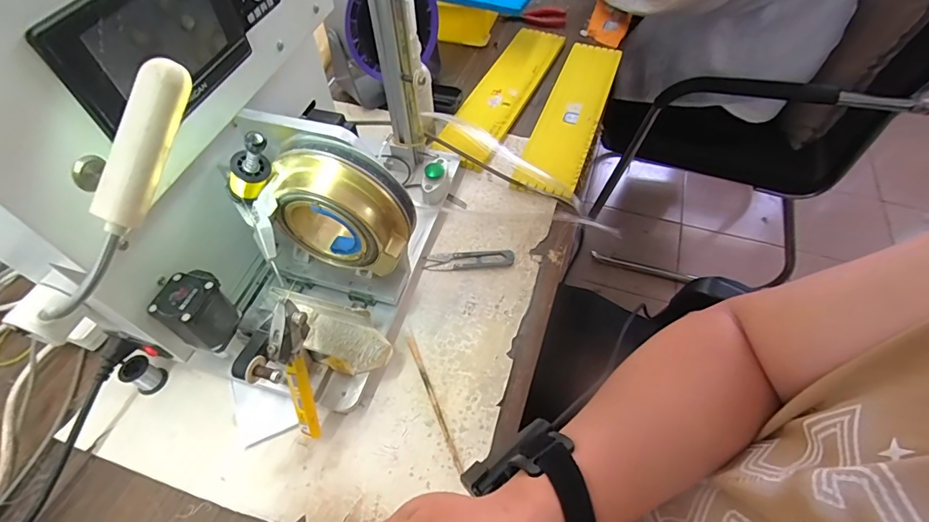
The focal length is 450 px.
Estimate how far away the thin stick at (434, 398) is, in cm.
42.3
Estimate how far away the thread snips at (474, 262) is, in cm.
51.3
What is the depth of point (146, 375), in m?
0.41
